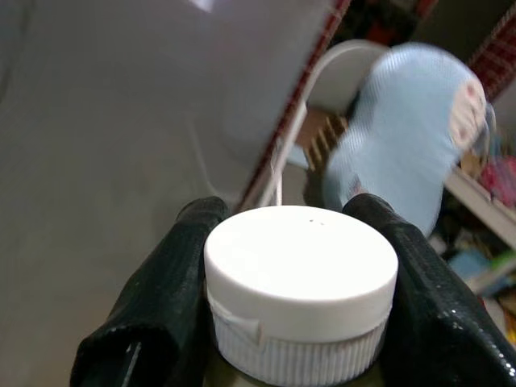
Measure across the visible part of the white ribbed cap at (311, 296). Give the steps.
Real size ≈ 3.4 cm
Endpoints: (207, 296), (393, 296)
Apparent size = 393 − 207 = 186 px
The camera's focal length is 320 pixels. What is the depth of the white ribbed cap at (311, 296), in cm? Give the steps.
Depth = focal length × real size / apparent size = 320 × 3.4 / 186 = 5.8 cm
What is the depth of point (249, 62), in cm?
29.7
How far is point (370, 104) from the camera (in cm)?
69.5
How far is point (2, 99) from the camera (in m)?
0.244
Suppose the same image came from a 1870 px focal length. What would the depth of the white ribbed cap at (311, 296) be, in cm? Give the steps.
Depth = focal length × real size / apparent size = 1870 × 3.4 / 186 = 34.2 cm
